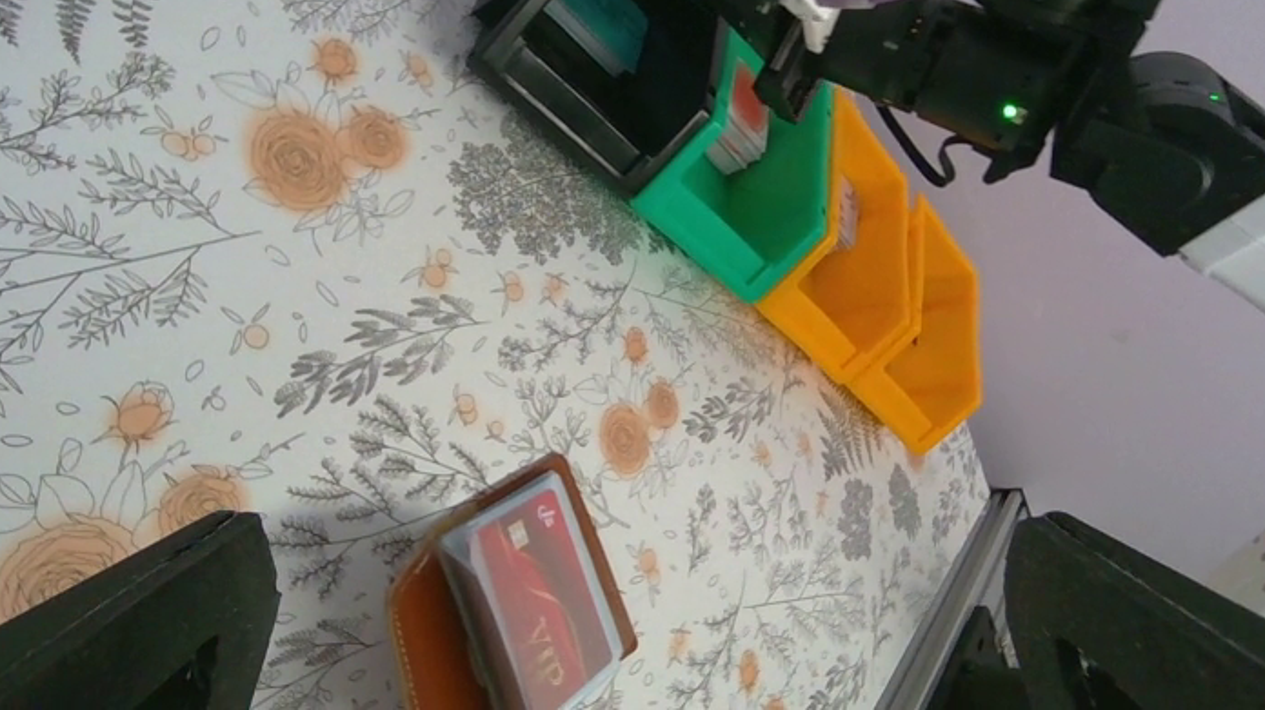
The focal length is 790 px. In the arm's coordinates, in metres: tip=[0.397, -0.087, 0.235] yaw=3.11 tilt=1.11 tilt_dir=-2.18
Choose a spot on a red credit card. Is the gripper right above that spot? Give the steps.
Red credit card: at (535, 581)
Going straight down, the gripper lands at: (92, 592)
Offset right in the image ≈ 0.139 m
Offset up in the image ≈ 0.006 m
Image right, in the arm's axes = (cos(yaw), sin(yaw)) = (cos(3.11), sin(3.11)) = (-1.000, 0.032)
Image up, in the arm's axes = (-sin(yaw), cos(yaw)) = (-0.032, -1.000)
Move = offset right × image right + offset up × image up = 0.139 × (-1.000, 0.032) + 0.006 × (-0.032, -1.000) = (-0.139, -0.002) m
New position = tip + move = (0.397, -0.087) + (-0.139, -0.002) = (0.258, -0.089) m
Distance to move = √((-0.139)² + (-0.002)²) = 0.139 m
Lined up (within 0.02 m)? 0.139 ≥ 0.02, so no
